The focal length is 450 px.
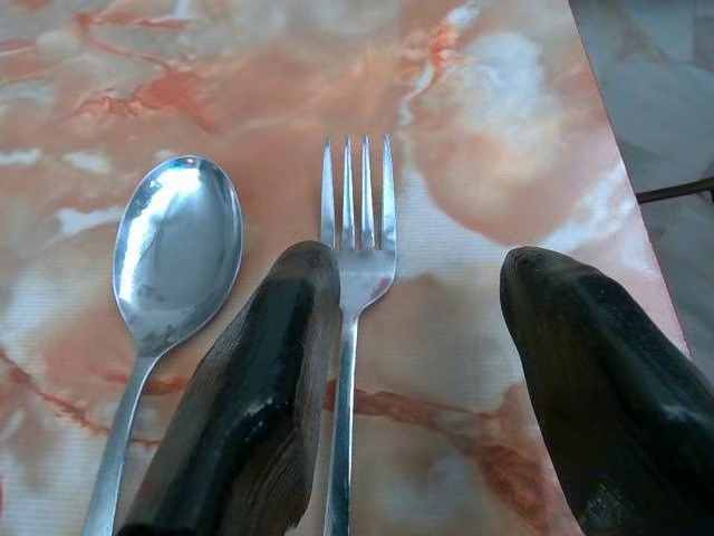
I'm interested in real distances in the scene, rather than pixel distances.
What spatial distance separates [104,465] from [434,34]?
18.9 centimetres

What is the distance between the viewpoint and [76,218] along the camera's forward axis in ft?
0.537

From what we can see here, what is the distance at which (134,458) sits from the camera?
11.9 cm

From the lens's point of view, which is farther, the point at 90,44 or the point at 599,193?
the point at 90,44

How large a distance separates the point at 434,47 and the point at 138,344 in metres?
0.154

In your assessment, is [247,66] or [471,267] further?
[247,66]

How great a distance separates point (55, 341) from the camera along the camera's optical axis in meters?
0.141

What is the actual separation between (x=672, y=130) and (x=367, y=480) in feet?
3.771

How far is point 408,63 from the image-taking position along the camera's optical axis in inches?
6.96

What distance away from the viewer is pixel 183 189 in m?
0.133

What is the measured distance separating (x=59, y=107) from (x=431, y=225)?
0.565 feet

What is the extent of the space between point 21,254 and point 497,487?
172 millimetres

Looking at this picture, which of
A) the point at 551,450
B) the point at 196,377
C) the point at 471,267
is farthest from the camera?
the point at 471,267

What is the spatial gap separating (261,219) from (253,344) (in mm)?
93

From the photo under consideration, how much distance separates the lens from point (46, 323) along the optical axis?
14.4 cm

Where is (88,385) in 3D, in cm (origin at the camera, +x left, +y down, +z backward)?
(7.9, 3.6, -13.2)

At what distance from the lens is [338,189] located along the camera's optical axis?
0.499 feet

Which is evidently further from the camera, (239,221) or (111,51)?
(111,51)

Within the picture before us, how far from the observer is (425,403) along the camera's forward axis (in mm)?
116

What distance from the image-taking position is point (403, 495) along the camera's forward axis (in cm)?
10.8

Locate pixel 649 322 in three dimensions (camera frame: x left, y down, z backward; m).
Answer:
(-0.044, 0.009, -0.065)

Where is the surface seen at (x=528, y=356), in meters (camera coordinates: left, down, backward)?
(-0.036, 0.019, -0.091)

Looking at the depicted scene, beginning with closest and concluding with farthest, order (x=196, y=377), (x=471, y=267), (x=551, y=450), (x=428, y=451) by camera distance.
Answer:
(x=196, y=377)
(x=551, y=450)
(x=428, y=451)
(x=471, y=267)
